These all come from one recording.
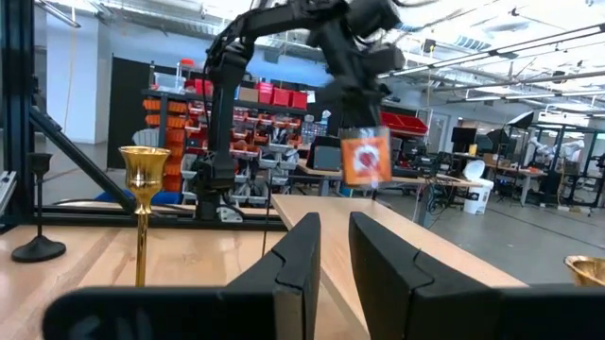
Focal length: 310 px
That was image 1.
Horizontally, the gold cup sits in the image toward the left.
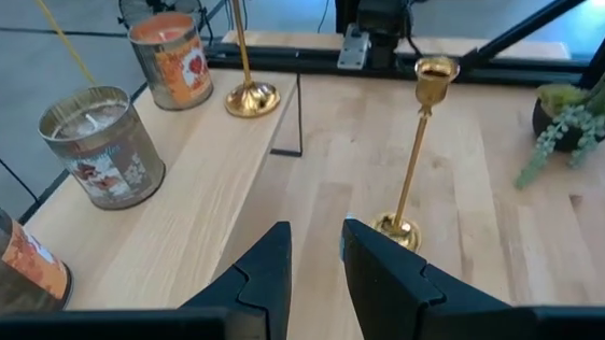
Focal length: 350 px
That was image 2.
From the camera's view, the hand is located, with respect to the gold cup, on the left.
